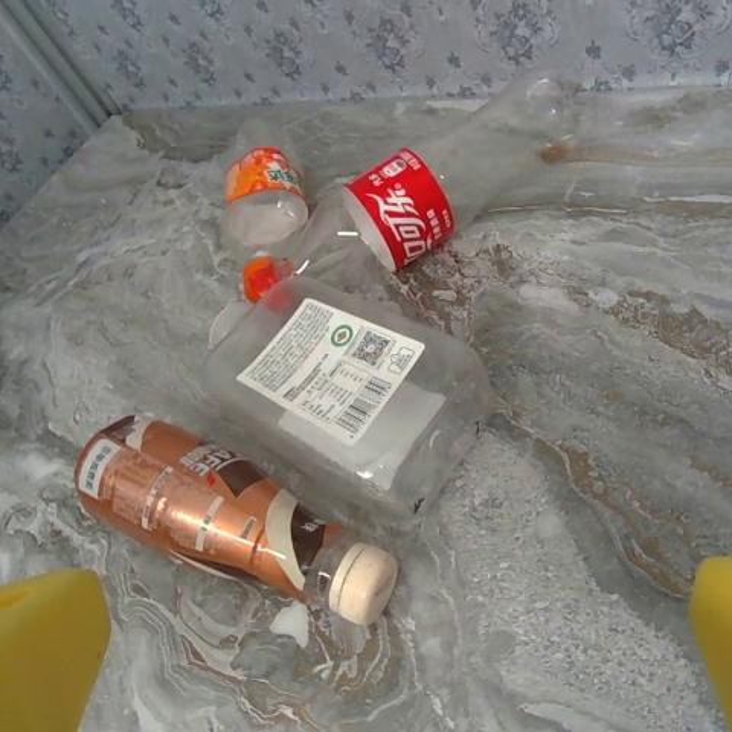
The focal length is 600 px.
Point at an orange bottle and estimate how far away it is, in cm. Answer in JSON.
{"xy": [171, 488], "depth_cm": 27.7}
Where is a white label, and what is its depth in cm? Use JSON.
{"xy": [334, 366], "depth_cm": 29.3}
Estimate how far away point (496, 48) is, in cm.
47.5
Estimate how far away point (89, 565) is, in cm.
33.3
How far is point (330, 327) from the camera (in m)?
0.309
